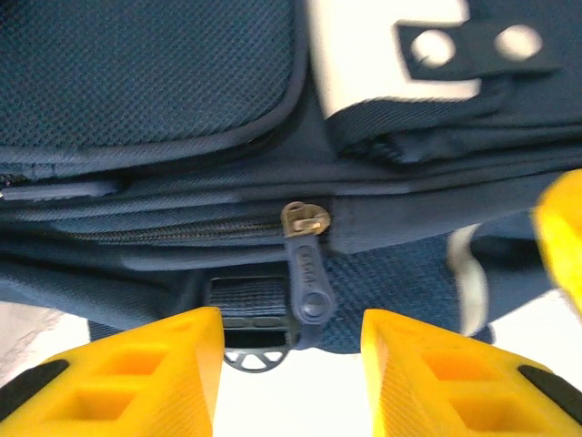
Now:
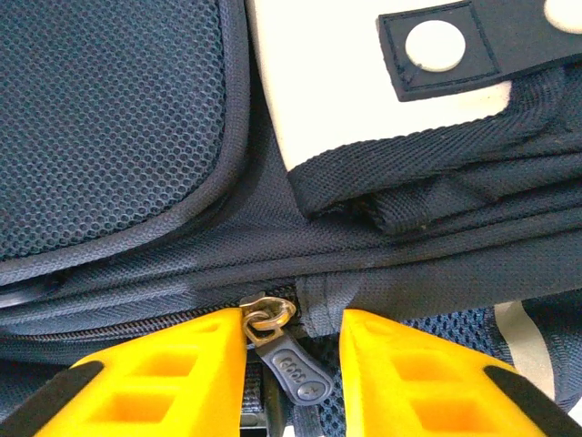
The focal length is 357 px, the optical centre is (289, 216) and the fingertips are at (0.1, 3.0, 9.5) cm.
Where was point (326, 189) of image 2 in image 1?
[361, 127]
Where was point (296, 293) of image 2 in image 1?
[329, 209]
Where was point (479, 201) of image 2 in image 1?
[458, 152]
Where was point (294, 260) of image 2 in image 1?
[327, 185]
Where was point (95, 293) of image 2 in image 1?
[159, 196]
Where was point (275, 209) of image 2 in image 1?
[311, 148]
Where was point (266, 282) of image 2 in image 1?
[306, 199]
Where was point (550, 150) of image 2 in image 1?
[503, 124]
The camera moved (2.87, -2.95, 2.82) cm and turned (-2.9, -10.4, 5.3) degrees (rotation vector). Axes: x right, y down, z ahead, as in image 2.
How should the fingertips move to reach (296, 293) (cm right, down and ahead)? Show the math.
Same point in image 1: (329, 209)
Lens distortion: small
Corrected for the turn = (329, 209) rotated by (2.9, 10.4, -5.3) degrees = (395, 183)
Shift in y = 183 - 293 = -110 px
Pixels from centre = 183 - 216 = -33 px
Depth = (focal length * move down - pixels from centre * move ahead) / shift = (357 * (-2.95) - (-33) * 2.82) / (-110) = (-1053.15 - (-93.06)) / (-110) = -960.09 / (-110) = 8.7 cm
Right of the camera = (x - centre x) * depth / focal length = (296 - 289) * 8.7 / 357 = 0.2 cm
Down from the camera = (y - centre y) * depth / focal length = (293 - 216) * 8.7 / 357 = 1.9 cm
Offset = (right, down, depth) - fingertips = (0.2, 1.9, 8.7) - (0.1, 3.0, 9.5) = (0.1, -1.1, -0.8) cm
Between the fingers? maybe
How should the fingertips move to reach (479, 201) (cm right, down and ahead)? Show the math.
Same point in image 1: (458, 152)
Lens distortion: small
Corrected for the turn = (458, 152) rotated by (2.9, 10.4, -5.3) degrees = (540, 104)
Shift in y = 104 - 201 = -97 px
Pixels from centre = 104 - 216 = -112 px
Depth = (focal length * move down - pixels from centre * move ahead) / shift = (357 * (-2.95) - (-112) * 2.82) / (-97) = (-1053.15 - (-315.84)) / (-97) = -737.31 / (-97) = 7.6 cm
Right of the camera = (x - centre x) * depth / focal length = (479 - 289) * 7.6 / 357 = 4.0 cm
Down from the camera = (y - centre y) * depth / focal length = (201 - 216) * 7.6 / 357 = -0.3 cm
Offset = (right, down, depth) - fingertips = (4.0, -0.3, 7.6) - (0.1, 3.0, 9.5) = (3.9, -3.3, -1.9) cm
Between the fingers? no
